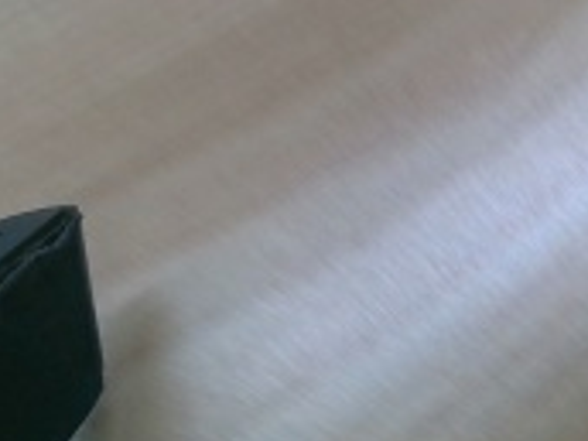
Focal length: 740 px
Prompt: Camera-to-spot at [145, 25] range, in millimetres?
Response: About 128 mm from the camera.

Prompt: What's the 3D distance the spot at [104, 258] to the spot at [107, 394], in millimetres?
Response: Roughly 20 mm.

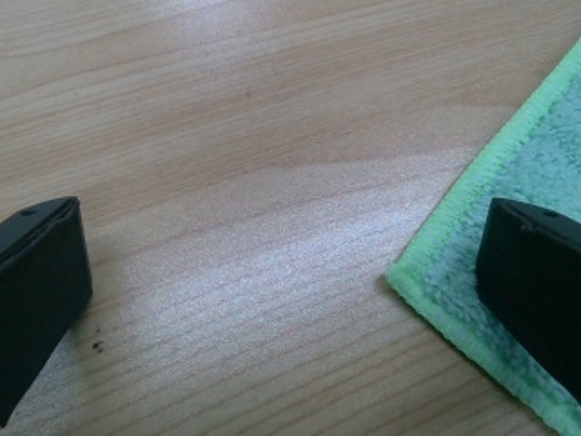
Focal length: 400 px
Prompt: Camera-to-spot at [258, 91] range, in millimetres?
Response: About 119 mm from the camera.

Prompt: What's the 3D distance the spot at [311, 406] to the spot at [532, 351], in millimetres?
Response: Roughly 45 mm.

